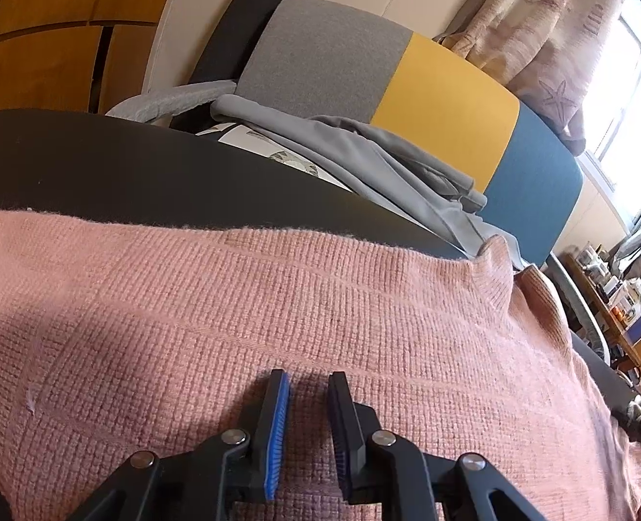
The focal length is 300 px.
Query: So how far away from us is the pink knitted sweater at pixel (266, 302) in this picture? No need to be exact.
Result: 15 cm
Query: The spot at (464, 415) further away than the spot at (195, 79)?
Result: No
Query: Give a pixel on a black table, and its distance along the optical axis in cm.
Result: (120, 175), 20 cm
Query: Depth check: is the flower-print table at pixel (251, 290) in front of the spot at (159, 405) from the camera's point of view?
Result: Not found
